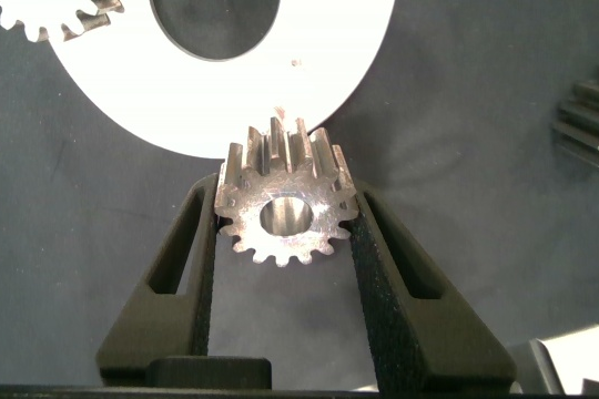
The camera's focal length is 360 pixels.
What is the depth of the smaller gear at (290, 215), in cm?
11.8
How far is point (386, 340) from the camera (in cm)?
8.3
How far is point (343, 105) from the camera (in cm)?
16.9
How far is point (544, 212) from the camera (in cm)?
20.5
